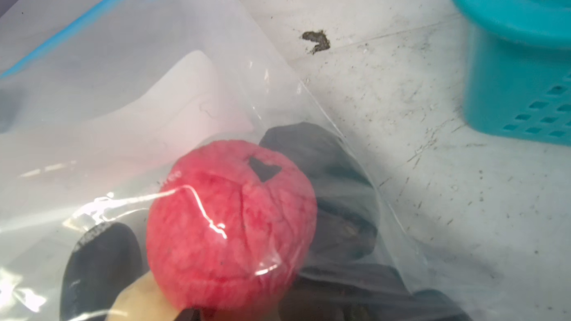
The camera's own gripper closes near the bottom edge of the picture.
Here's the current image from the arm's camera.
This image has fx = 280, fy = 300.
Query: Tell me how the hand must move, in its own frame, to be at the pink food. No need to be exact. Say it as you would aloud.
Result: one inch to the left, then one inch up, then one inch forward
